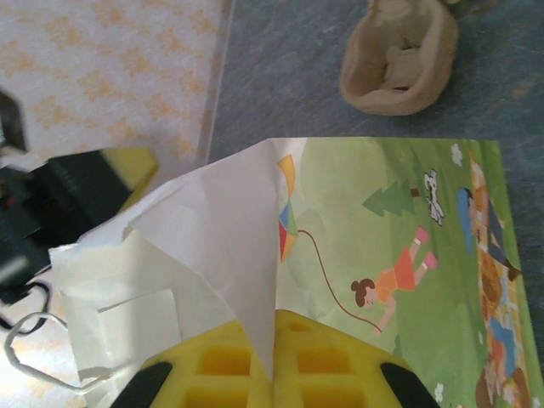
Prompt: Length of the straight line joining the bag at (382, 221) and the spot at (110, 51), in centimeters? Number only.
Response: 68.2

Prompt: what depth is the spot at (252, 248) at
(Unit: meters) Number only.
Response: 0.078

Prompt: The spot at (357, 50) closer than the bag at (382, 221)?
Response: No.

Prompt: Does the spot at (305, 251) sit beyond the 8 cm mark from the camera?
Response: Yes.

